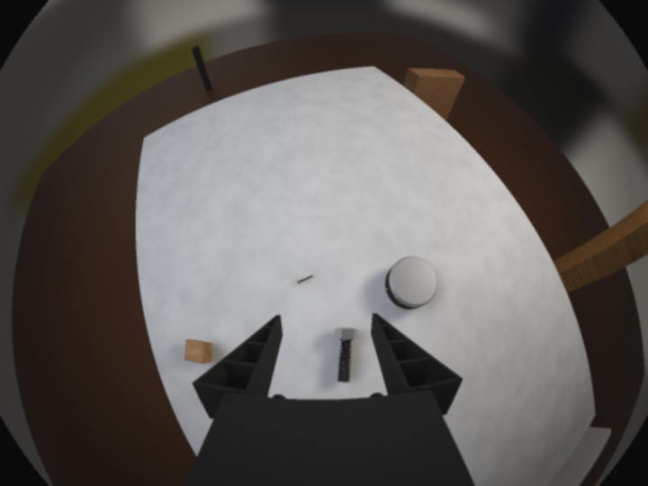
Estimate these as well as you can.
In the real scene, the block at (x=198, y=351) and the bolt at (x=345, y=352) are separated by 22.3 cm, point to point.
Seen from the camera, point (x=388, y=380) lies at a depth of 9.8 cm.
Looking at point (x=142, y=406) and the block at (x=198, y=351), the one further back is point (x=142, y=406).
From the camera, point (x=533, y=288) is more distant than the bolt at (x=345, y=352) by 5.6 cm.
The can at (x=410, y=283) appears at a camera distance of 33.4 cm.
